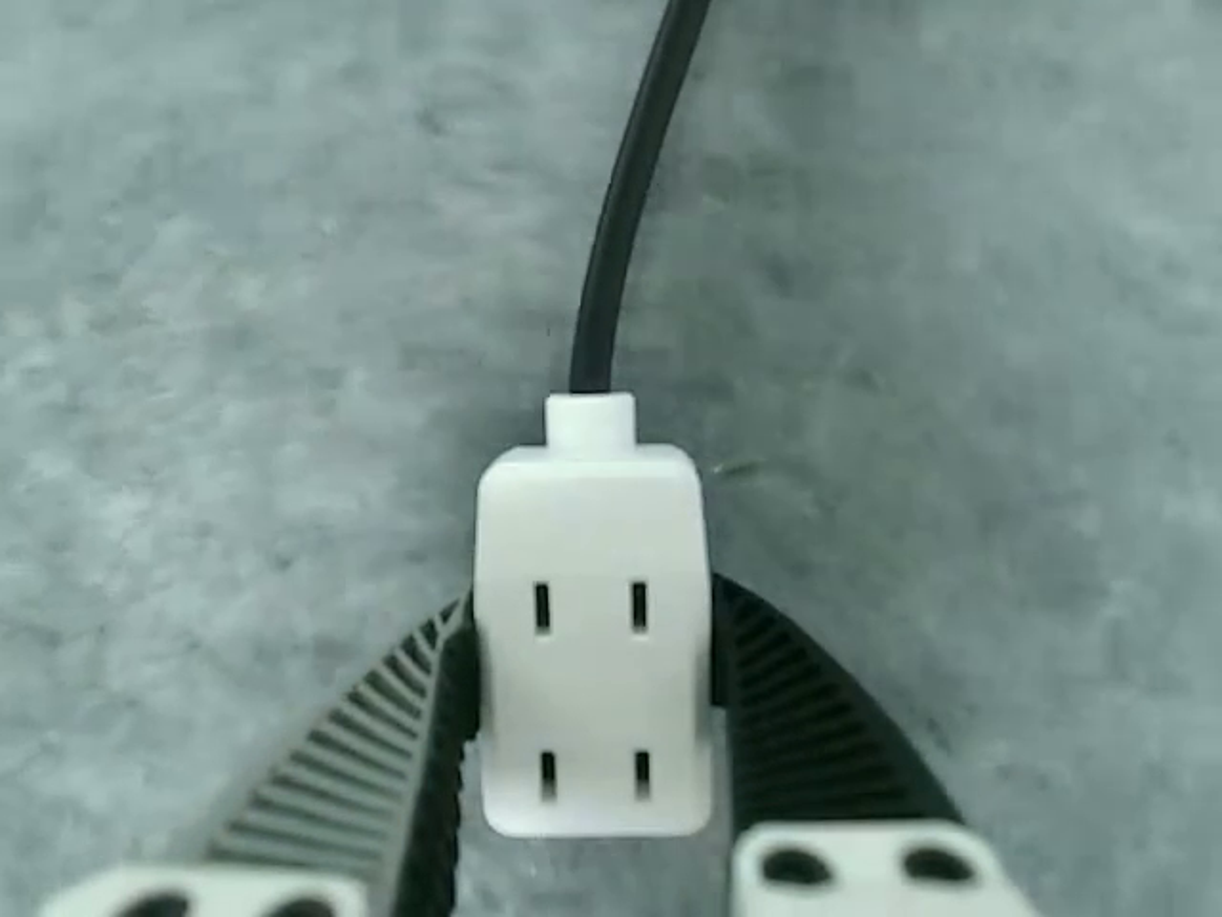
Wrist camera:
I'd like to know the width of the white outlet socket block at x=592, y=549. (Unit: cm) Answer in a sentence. The real-world width of the white outlet socket block at x=592, y=549 is close to 2.9 cm.
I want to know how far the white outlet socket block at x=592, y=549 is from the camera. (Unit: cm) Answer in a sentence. Relative to the camera, the white outlet socket block at x=592, y=549 sits at a depth of 10.7 cm.
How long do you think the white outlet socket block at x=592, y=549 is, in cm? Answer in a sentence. The estimate for the length of the white outlet socket block at x=592, y=549 is 5.6 cm.
